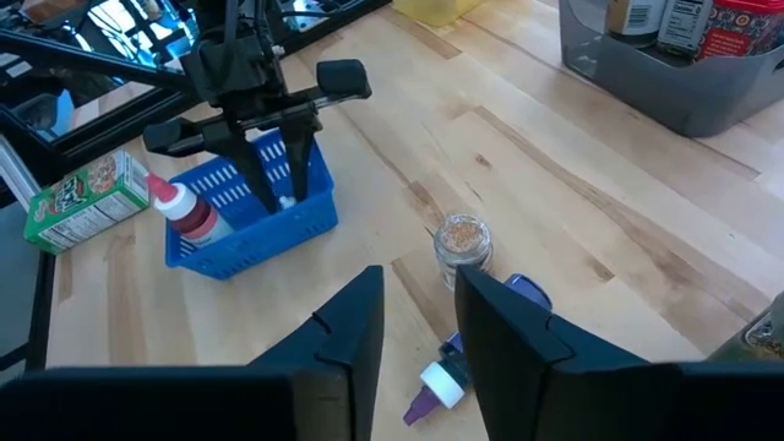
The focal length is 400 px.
If the photo is rotated 90 degrees clockwise, which ends up farther left: the small jar seen at (461, 239) or the white cap seen at (436, 379)? The white cap.
Compared with the small jar seen at (461, 239), does the white cap seen at (436, 379) have more room between it and the photo's bottom edge? No.
